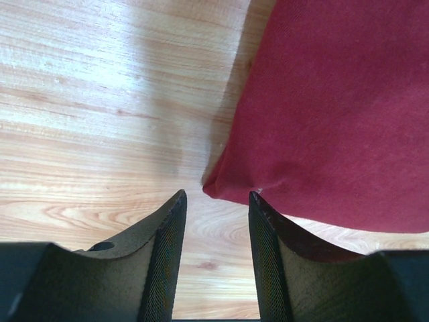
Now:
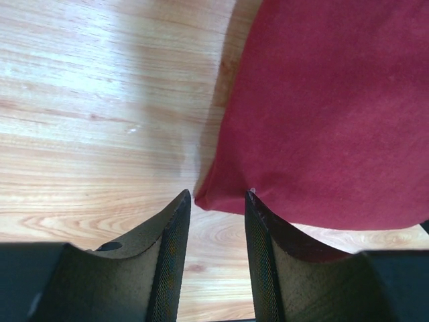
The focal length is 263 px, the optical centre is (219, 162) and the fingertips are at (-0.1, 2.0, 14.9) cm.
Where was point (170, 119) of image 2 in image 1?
[193, 117]
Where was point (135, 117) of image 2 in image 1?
[160, 114]
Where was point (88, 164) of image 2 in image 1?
[111, 158]
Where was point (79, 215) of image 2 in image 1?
[99, 207]
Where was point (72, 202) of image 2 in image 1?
[93, 195]
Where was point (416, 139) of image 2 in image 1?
out of view
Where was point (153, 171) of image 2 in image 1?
[173, 167]
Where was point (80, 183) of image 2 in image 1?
[102, 176]
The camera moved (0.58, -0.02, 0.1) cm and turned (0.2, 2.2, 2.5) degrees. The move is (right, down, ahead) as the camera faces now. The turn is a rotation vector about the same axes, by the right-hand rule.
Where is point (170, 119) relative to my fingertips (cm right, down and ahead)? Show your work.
In image 1: (193, 117)
Lens distortion: small
With the camera's turn undone = (193, 117) rotated by (-0.2, -2.2, -2.5) degrees = (181, 119)
Parallax in x = 181 − 170 = 11 px
Pixels from centre = 181 − 219 = -38 px
Depth = (focal length × move right − pixels from centre × move ahead) / parallax = (263 × 0.58 − (-38) × 0.1) / 11 = (152.54 − (-3.8)) / 11 = 156.34 / 11 = 14.2 cm
Right of the camera = (x − centre x) × depth / focal length = (170 − 219) × 14.2 / 263 = -2.6 cm
Down from the camera = (y − centre y) × depth / focal length = (119 − 162) × 14.2 / 263 = -2.3 cm
From the fingertips = (right, down, depth) − fingertips = (-2.6, -2.3, 14.2) − (-0.1, 2.0, 14.9) = (-2.5, -4.3, -0.7) cm
If I closed now, would that point be between the fingertips? no
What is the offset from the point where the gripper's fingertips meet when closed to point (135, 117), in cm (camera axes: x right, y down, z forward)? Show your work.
In image 1: (160, 114)
Lens distortion: small
With the camera's turn undone = (160, 114) rotated by (-0.2, -2.2, -2.5) degrees = (147, 117)
Parallax in x = 147 − 135 = 12 px
Pixels from centre = 147 − 219 = -72 px
Depth = (focal length × move right − pixels from centre × move ahead) / parallax = (263 × 0.58 − (-72) × 0.1) / 12 = (152.54 − (-7.2)) / 12 = 159.74 / 12 = 13.3 cm
Right of the camera = (x − centre x) × depth / focal length = (135 − 219) × 13.3 / 263 = -4.2 cm
Down from the camera = (y − centre y) × depth / focal length = (117 − 162) × 13.3 / 263 = -2.3 cm
From the fingertips = (right, down, depth) − fingertips = (-4.2, -2.3, 13.3) − (-0.1, 2.0, 14.9) = (-4.1, -4.3, -1.6) cm
If I closed now, would that point be between the fingertips? no
